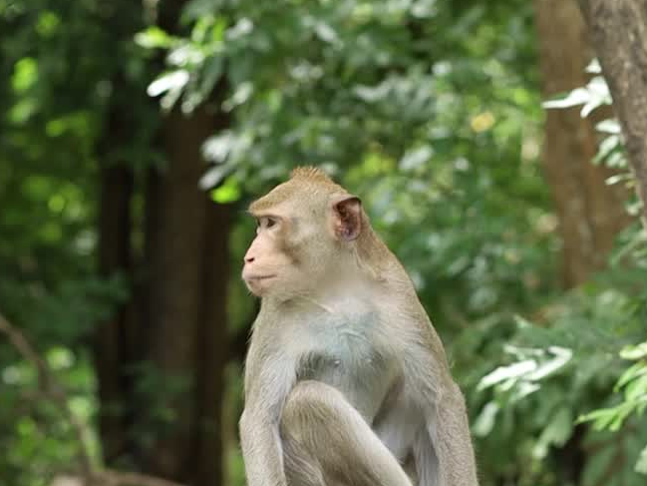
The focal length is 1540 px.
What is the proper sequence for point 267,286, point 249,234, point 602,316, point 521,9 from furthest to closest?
point 249,234 > point 521,9 > point 602,316 > point 267,286

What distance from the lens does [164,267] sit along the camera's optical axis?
1208 cm

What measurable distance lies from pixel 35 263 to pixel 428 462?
7.99 metres

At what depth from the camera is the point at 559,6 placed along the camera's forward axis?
795 centimetres

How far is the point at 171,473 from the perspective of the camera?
1182cm

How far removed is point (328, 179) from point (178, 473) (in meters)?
7.41

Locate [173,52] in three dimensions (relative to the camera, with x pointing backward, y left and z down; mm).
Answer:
(-7785, 748, -954)

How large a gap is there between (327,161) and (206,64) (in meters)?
0.84

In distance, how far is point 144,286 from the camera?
12.3 meters

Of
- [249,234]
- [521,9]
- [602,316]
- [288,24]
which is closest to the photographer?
[602,316]

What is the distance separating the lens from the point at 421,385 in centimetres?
469

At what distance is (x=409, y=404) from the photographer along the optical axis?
15.7 ft

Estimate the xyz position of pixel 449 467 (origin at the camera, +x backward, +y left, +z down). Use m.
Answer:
(-4.58, -0.38, 0.67)

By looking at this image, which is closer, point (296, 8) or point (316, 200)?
point (316, 200)

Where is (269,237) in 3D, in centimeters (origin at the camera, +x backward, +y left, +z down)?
(-459, 16, -2)

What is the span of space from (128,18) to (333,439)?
23.5ft

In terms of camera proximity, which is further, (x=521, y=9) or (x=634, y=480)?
(x=521, y=9)

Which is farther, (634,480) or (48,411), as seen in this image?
(48,411)

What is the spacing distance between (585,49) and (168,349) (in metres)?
5.22

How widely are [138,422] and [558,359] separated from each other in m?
6.64

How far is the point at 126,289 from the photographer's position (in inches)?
457

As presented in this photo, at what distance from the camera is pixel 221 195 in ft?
27.3

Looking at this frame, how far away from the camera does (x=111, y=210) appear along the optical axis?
42.0ft
